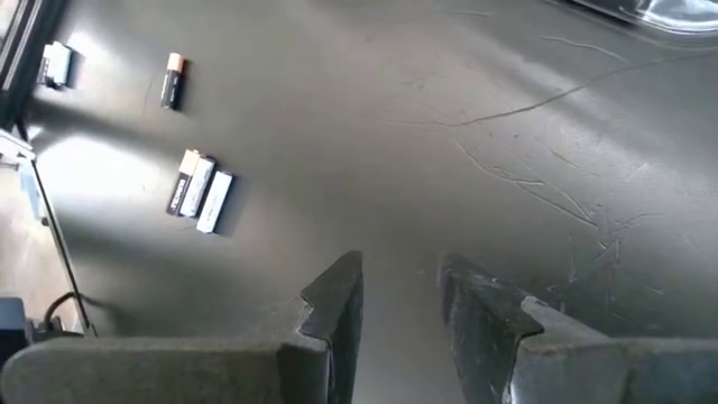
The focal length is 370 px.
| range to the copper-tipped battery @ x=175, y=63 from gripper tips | 269mm |
